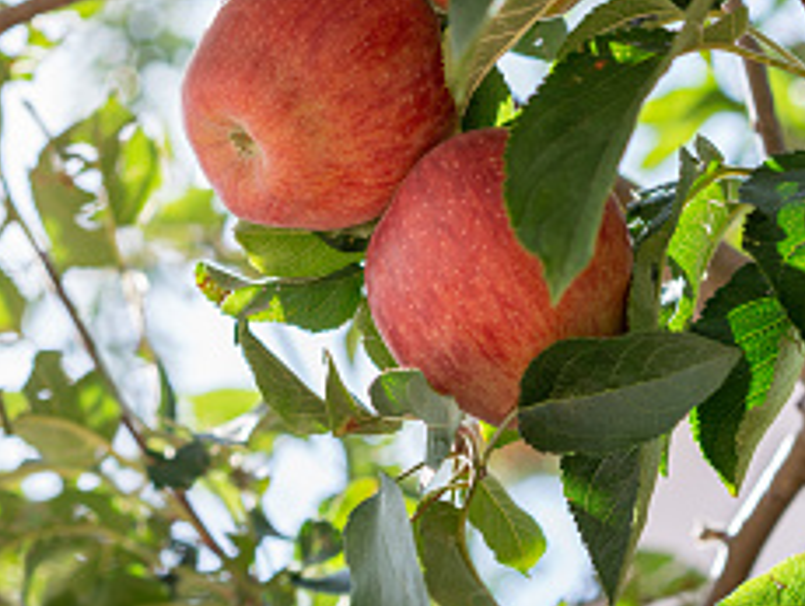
[request] Could a parallel gripper set to 10 centimetres close around the ripe apple @ x=481, y=278? (yes/no)
[reply] Yes.
